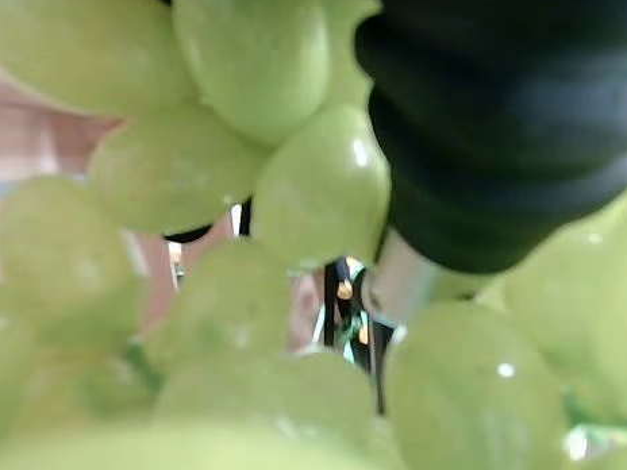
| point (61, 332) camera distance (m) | 0.105 |
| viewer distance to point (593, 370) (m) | 0.081 |
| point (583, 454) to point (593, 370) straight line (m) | 0.016 |
